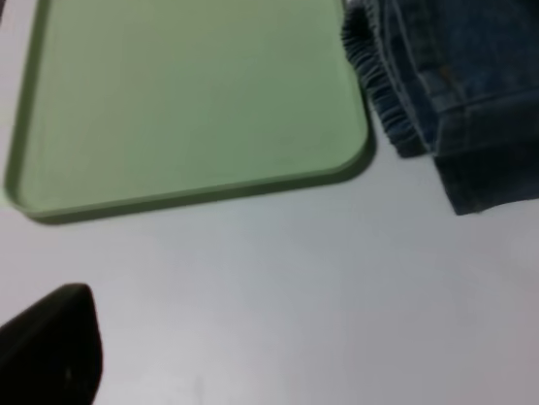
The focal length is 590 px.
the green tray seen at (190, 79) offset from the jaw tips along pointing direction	27.9 centimetres
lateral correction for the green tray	left by 8.3 centimetres
